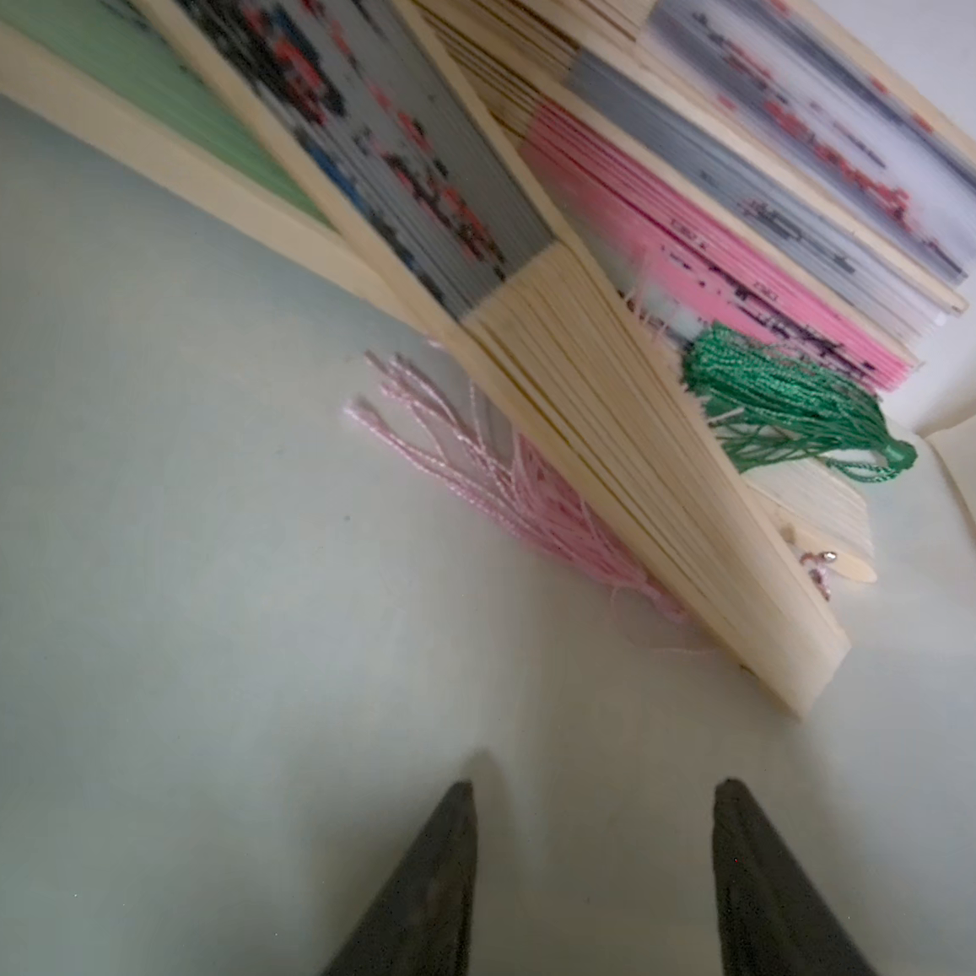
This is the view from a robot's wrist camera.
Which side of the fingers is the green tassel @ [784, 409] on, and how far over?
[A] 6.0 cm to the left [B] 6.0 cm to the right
B
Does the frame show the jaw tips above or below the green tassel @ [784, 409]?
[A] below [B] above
A
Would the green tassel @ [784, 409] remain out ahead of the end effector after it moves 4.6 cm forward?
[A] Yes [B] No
A
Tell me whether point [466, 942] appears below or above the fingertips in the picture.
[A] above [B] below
B
